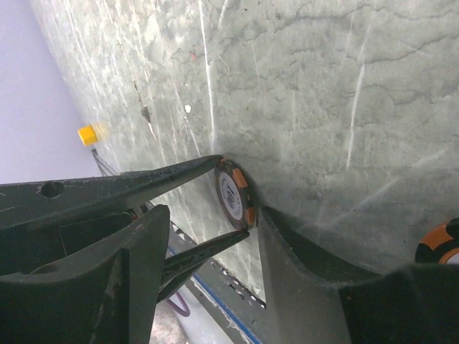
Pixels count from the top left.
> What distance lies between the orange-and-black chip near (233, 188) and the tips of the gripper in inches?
0.7 inches.
